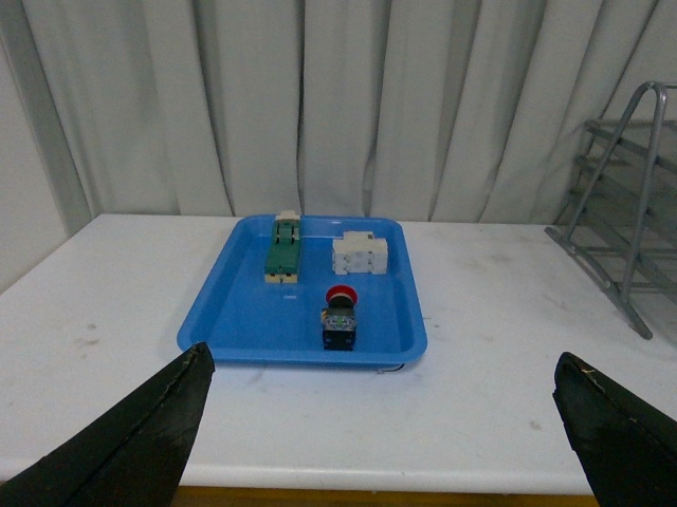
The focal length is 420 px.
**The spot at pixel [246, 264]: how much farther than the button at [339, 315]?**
The spot at pixel [246, 264] is farther by 14.5 centimetres.

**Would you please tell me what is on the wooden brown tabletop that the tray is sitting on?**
The tabletop is actually white rather than wooden brown, and the tray on it holds a few small components.

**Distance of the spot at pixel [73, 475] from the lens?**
Estimated at 6.1 centimetres.

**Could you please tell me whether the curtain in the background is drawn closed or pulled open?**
The curtain is drawn closed across the background.

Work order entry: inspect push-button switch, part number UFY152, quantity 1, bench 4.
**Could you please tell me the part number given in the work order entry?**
The part number given in the work order entry is UFY152.

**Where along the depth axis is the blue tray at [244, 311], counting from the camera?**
Roughly 52.2 centimetres.

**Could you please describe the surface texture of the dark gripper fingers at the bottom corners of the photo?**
The dark gripper fingers have a fine ribbed texture running across them.

